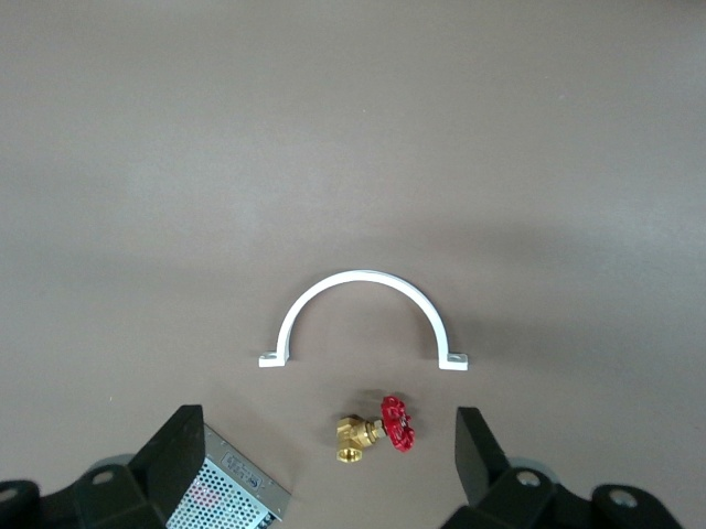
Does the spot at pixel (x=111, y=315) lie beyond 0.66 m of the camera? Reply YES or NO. NO
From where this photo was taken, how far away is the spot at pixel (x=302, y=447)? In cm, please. 44.7 cm
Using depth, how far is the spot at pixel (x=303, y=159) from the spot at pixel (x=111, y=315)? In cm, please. 26.2 cm
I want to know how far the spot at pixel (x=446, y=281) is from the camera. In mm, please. 410 mm
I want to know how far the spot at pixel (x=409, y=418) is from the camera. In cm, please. 41.9 cm
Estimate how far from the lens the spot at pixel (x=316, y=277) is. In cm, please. 42.2 cm
